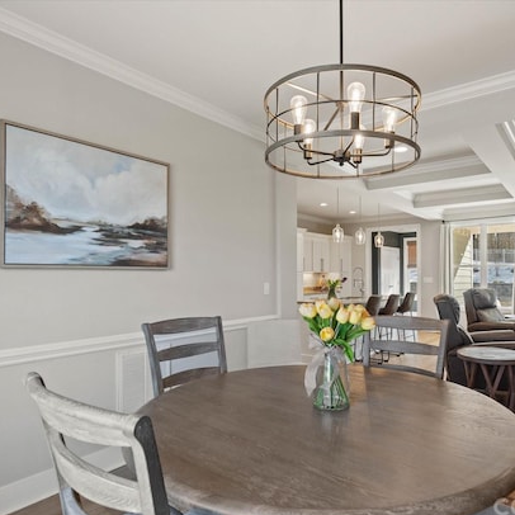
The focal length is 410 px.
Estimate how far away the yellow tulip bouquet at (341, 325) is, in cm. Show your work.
Edge pixels: (300, 304), (356, 340)
Physical size ≈ 23.5 cm
Size in the image = sqrt((356 - 300)^2 + (340 - 304)^2) = 67 px
Depth = focal length * physical size / size in the image = 410 * 23.5 / 67 = 143.8 cm
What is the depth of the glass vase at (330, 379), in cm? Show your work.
Edge pixels: (326, 347), (329, 411)
Physical size ≈ 22.4 cm
Size in the image = sqrt((329 - 326)^2 + (411 - 347)^2) = 64 px
Depth = focal length * physical size / size in the image = 410 * 22.4 / 64 = 143.5 cm
